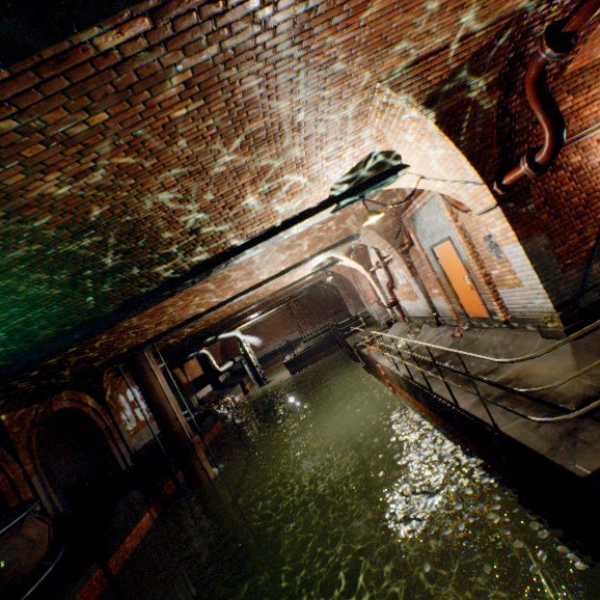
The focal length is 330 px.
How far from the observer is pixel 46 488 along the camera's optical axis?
432 inches

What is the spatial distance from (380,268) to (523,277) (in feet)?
27.3

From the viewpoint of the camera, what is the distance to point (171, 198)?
4.00 meters

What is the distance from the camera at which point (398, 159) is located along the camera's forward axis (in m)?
5.75

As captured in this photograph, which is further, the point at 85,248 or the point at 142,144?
the point at 85,248

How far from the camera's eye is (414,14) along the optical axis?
9.78ft

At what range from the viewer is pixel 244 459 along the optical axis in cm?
2288

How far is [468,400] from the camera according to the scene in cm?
605

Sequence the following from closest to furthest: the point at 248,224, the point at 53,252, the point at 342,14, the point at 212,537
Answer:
1. the point at 342,14
2. the point at 53,252
3. the point at 248,224
4. the point at 212,537

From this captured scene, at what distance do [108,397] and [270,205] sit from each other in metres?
14.6

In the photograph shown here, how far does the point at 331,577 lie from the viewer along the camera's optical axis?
34.5ft

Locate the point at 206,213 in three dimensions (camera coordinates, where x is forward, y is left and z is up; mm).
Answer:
(4664, 1287, 1186)

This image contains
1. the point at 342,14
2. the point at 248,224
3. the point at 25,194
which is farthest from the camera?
the point at 248,224

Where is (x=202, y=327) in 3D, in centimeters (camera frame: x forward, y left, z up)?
(1560, 450, -131)

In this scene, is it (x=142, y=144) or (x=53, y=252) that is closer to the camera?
(x=142, y=144)

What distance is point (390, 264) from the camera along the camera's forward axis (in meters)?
13.0

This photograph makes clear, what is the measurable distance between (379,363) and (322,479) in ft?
31.2

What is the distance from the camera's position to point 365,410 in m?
21.9

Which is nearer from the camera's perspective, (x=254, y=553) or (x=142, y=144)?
(x=142, y=144)

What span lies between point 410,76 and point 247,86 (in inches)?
86.5

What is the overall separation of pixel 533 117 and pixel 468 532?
10.00 m

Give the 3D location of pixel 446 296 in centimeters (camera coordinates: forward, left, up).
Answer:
(933, -419, 9)

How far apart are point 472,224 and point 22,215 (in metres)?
7.20
